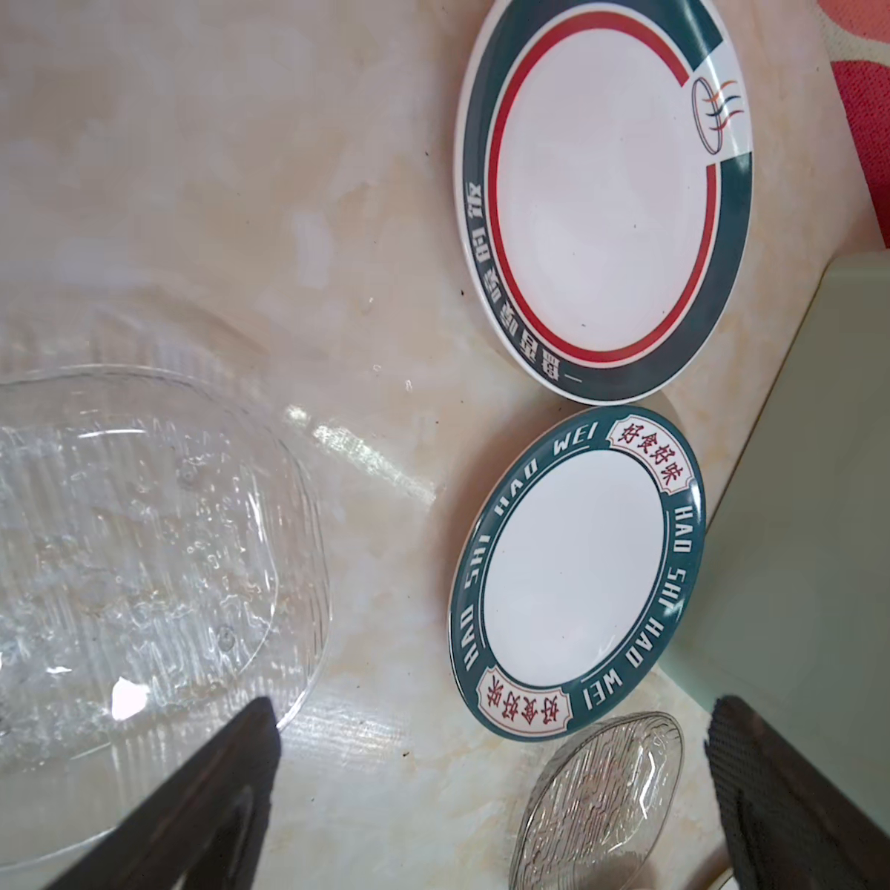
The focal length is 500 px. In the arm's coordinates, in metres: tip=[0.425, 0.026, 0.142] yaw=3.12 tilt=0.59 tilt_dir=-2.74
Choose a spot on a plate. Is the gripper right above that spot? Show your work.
Plate: at (604, 143)
Spot straight below the gripper: (323, 501)
Gap right in the image ≈ 0.140 m
Gap up in the image ≈ 0.142 m
Image right, in the arm's axes = (cos(yaw), sin(yaw)) = (cos(3.12), sin(3.12)) = (-1.000, 0.022)
Image up, in the arm's axes = (-sin(yaw), cos(yaw)) = (-0.022, -1.000)
Move = gap right × image right + gap up × image up = 0.140 × (-1.000, 0.022) + 0.142 × (-0.022, -1.000) = (-0.143, -0.139) m
Goal = tip + move = (0.425, 0.026) + (-0.143, -0.139) = (0.282, -0.113) m
Distance to move = √((-0.143)² + (-0.139)²) = 0.199 m
Lined up (within 0.02 m)? 0.199 ≥ 0.02, so no
